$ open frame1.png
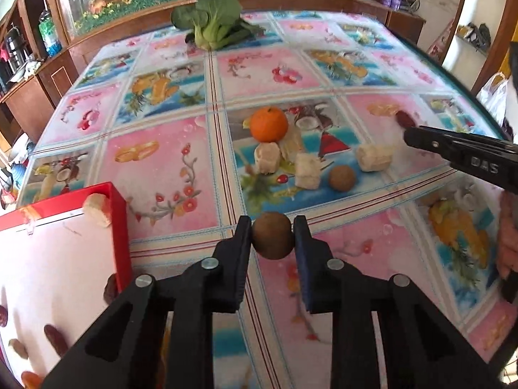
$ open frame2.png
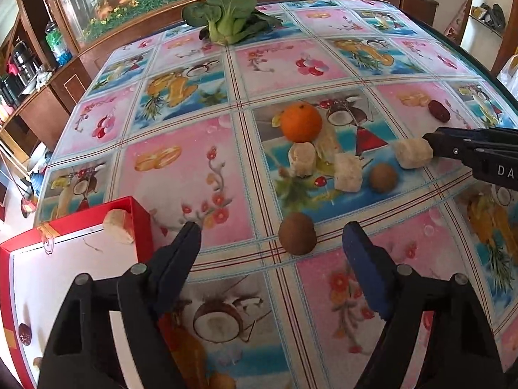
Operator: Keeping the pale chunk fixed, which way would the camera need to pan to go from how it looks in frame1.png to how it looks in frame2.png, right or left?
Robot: left
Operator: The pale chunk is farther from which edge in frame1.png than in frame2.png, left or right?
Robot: right
